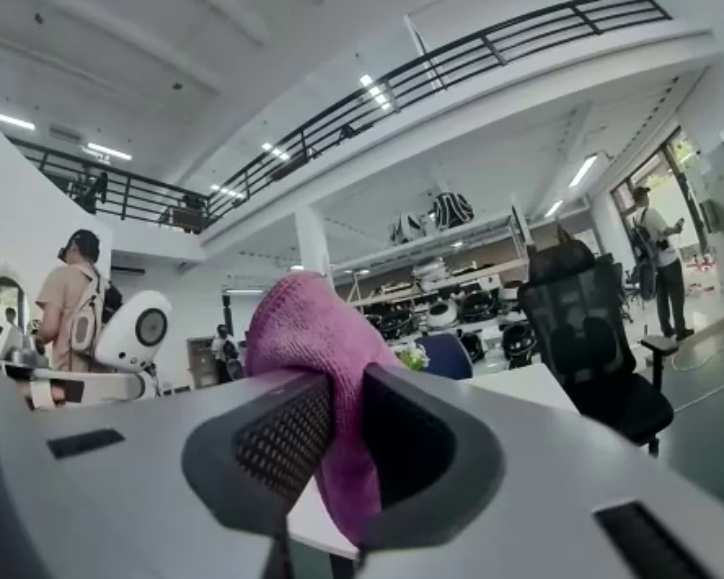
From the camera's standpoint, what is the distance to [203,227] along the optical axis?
400.1 cm

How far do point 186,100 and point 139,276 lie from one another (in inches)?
150.13

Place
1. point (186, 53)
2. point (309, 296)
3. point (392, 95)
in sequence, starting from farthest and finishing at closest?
point (186, 53)
point (392, 95)
point (309, 296)

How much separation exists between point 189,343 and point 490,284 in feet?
22.687

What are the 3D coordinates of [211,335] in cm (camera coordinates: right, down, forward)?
(-319.2, 107.0, 483.0)

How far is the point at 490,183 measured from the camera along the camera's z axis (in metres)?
3.427

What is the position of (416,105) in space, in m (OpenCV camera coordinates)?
(0.537, -1.705, 1.885)

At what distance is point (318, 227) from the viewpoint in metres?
2.744

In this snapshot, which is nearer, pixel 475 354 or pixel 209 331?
pixel 475 354

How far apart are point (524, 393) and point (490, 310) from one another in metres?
1.586

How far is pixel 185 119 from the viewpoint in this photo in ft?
13.298

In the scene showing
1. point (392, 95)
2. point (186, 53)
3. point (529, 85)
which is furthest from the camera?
point (186, 53)

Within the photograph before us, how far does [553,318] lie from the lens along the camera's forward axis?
1.073 metres

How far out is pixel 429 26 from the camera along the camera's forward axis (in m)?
2.084

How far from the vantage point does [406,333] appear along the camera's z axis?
89.43 inches

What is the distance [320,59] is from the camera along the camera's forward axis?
2.781 meters

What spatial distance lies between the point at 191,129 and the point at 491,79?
6320mm

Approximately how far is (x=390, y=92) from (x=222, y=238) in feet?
10.596

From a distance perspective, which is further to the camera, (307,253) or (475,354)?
(307,253)

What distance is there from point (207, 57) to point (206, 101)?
106.8cm

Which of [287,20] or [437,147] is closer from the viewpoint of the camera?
[437,147]

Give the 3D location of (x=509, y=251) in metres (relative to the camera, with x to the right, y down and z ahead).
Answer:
(3.844, -0.863, 5.849)

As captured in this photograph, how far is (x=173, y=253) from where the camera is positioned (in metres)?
3.401
